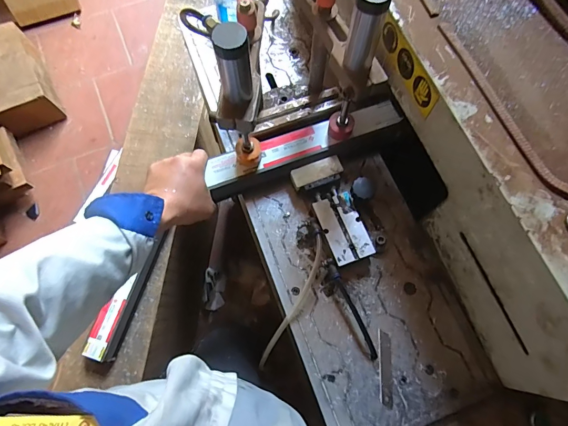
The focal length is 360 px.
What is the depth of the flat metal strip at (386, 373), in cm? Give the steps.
Opposite edges: (384, 331), (387, 407)
True size ≈ 11.4 cm
Size in pixels = sqrt((387 - 384)^2 + (407 - 331)^2) = 76 px
Depth = focal length * true size / size in pixels = 360 * 11.4 / 76 = 54.0 cm
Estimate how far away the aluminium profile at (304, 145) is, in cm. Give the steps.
Opposite edges: (206, 183), (402, 116)
True size ≈ 35.5 cm
Size in pixels = sqrt((402 - 206)^2 + (183 - 116)^2) = 207 px
Depth = focal length * true size / size in pixels = 360 * 35.5 / 207 = 61.7 cm
